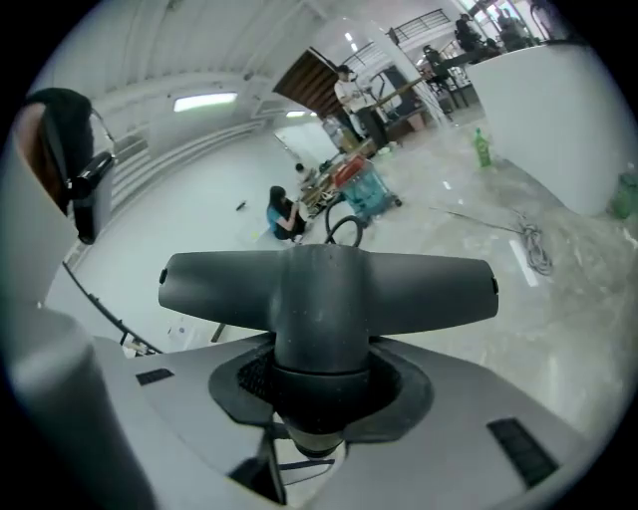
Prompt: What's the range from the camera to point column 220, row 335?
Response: about 1798 mm

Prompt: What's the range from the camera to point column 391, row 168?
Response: about 1435 mm

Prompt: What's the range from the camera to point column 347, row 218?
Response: about 974 mm

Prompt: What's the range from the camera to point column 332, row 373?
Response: about 70 mm

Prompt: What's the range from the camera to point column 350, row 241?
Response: about 1045 mm

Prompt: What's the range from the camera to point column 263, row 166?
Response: about 3004 mm

